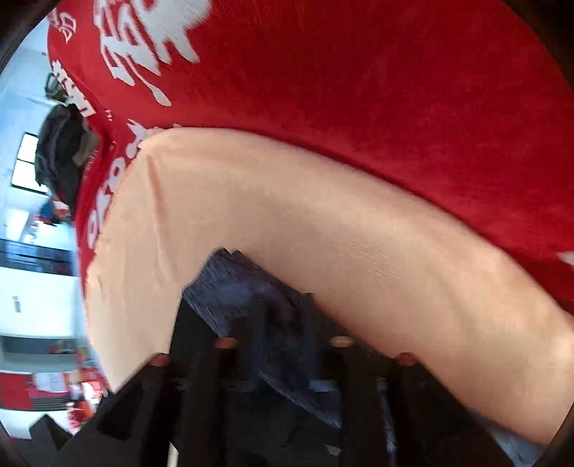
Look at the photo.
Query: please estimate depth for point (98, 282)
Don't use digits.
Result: Twenty-five centimetres
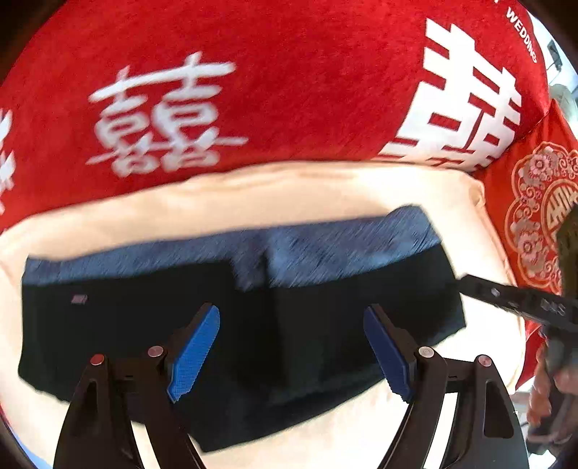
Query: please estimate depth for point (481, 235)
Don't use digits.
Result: Thirty-two centimetres
